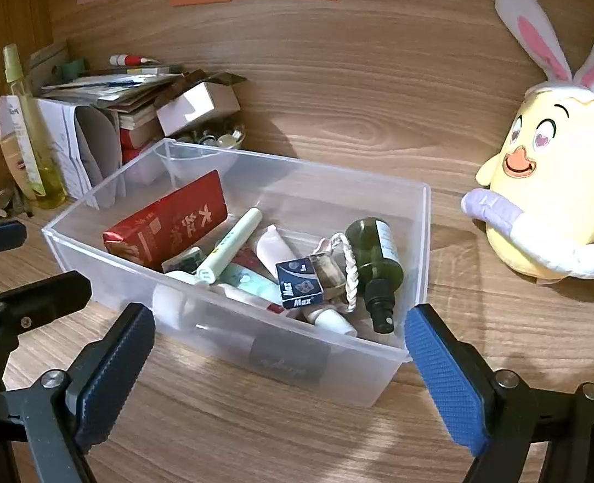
the dark green bottle located at 380,252 z-depth (mm)	240
depth excess of the surface at 78,67 over the surface at 502,55 (mm)	121
viewer distance to the surface at 399,130 (mm)	357
farthest of the surface at 225,160 and the surface at 103,383	surface at 225,160
distance between the dark green bottle located at 380,252 and the surface at 395,200 (mm)	57
